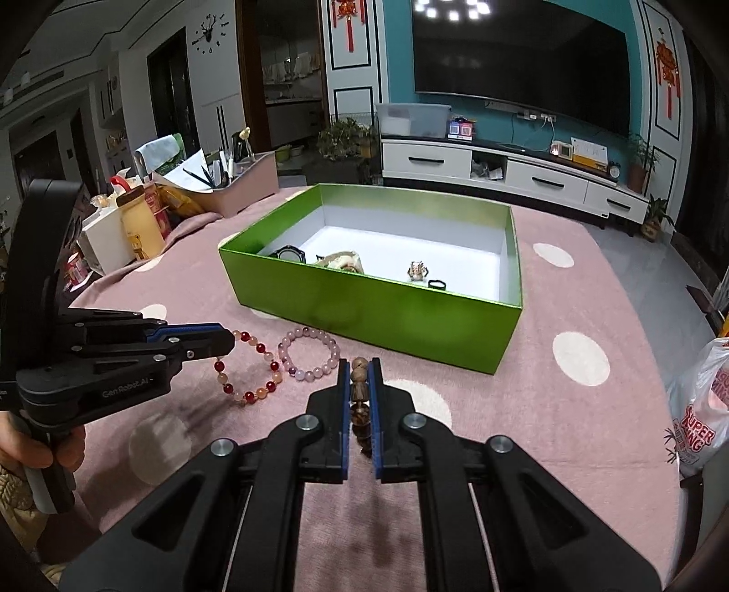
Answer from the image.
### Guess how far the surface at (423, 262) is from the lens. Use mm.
around 343 mm

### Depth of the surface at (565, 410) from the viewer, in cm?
around 17 cm

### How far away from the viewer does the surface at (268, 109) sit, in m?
around 2.51 m

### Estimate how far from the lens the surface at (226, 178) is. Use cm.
around 52 cm

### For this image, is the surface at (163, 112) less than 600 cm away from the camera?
yes

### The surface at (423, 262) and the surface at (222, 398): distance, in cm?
around 27 cm

